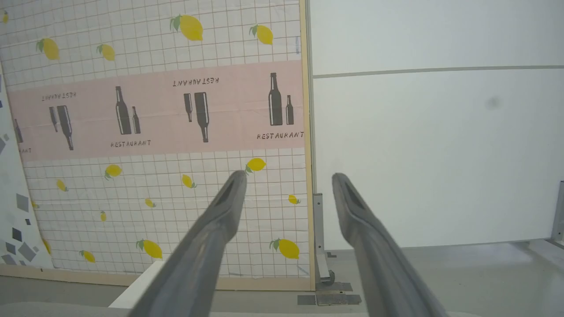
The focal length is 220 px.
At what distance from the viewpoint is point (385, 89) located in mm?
892

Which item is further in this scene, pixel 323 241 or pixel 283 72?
pixel 323 241

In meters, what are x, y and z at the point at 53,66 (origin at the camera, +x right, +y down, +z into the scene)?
(-0.907, -0.356, 0.805)

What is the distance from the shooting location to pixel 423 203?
3.130 ft

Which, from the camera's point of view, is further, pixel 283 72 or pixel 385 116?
pixel 385 116

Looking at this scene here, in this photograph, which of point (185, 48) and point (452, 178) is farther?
point (452, 178)

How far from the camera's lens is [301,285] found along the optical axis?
2.831ft

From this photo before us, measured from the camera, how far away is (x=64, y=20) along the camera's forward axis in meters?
0.77

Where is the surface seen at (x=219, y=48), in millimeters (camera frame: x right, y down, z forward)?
(-219, -379, 750)

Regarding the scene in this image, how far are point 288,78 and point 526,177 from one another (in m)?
1.11

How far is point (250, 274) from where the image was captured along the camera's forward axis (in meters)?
0.88

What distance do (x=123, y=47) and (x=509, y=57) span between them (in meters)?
1.50

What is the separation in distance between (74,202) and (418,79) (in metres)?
1.54

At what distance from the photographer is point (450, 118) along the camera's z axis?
889 millimetres

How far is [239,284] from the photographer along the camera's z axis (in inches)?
35.13

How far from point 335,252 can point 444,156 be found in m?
0.64

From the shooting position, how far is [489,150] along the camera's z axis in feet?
2.93

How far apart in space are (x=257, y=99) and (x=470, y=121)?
88.3cm

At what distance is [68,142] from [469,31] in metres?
1.68

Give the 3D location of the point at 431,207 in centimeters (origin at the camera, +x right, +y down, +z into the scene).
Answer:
(66.5, 22.7, 95.4)

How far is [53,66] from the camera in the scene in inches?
31.67
